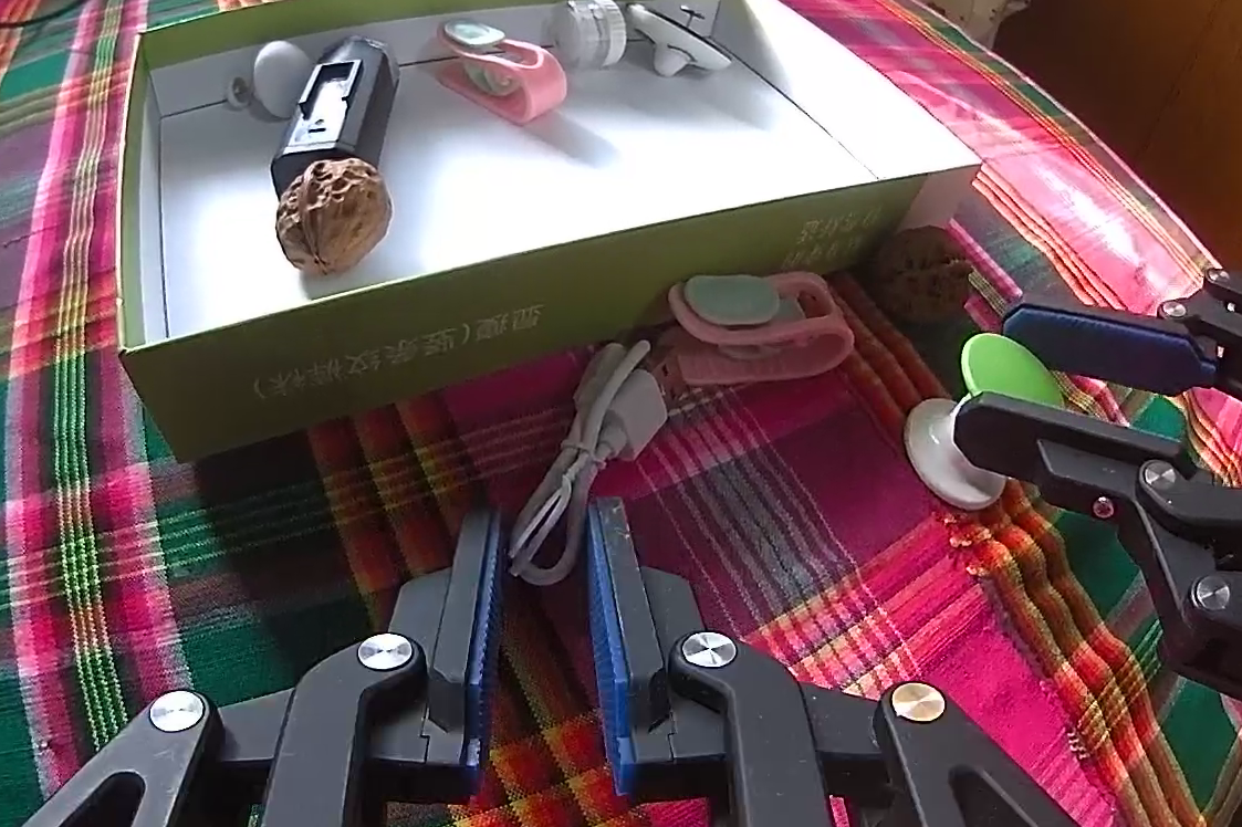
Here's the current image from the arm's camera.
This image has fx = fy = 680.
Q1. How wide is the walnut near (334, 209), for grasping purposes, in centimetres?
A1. ~2.9 cm

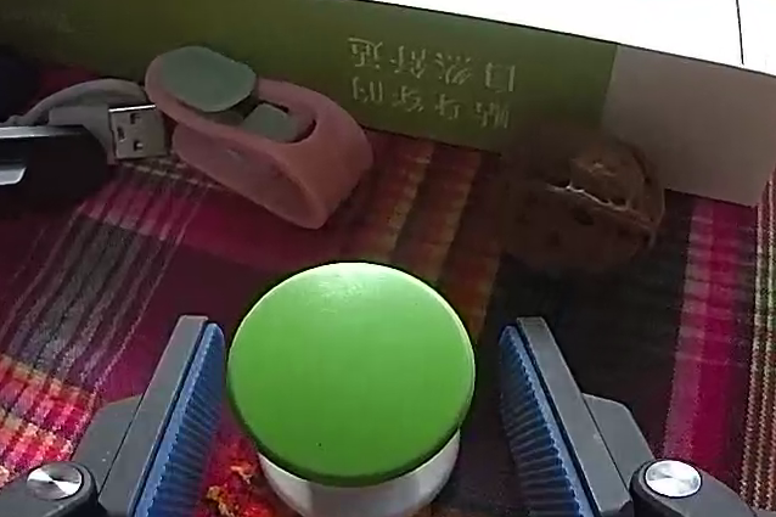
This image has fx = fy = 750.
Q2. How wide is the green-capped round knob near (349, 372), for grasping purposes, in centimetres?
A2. ~3.3 cm

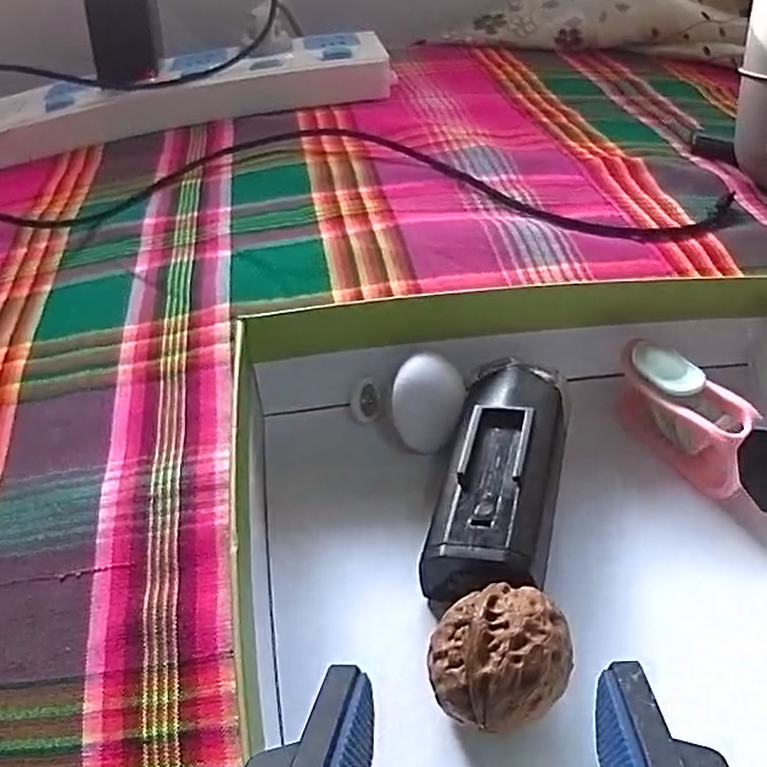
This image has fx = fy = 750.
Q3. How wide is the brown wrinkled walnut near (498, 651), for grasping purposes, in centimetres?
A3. ~2.8 cm

